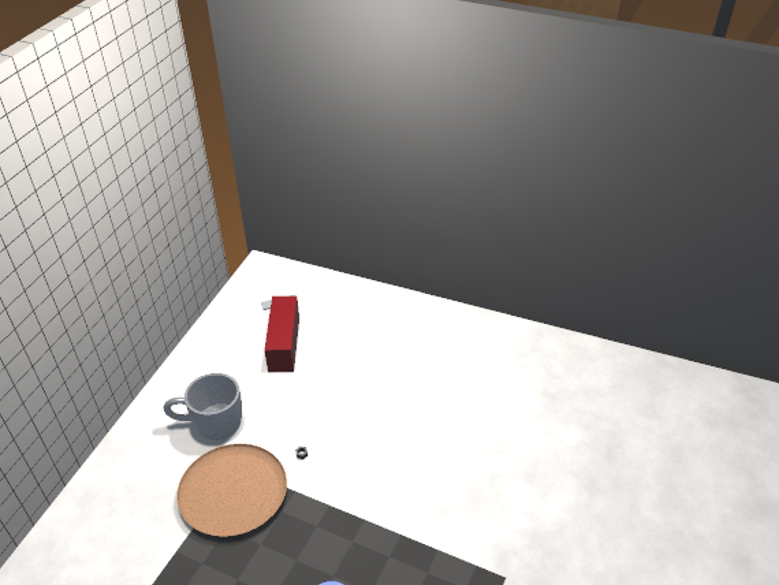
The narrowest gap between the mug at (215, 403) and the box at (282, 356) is 8 cm.
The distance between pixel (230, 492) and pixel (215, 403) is 16 cm.
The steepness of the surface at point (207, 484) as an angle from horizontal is 0 degrees.
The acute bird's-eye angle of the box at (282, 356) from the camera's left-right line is 89 degrees.
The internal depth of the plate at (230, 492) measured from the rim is 1 cm.
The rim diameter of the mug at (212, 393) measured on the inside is 7 cm.
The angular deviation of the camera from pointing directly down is 47 degrees.
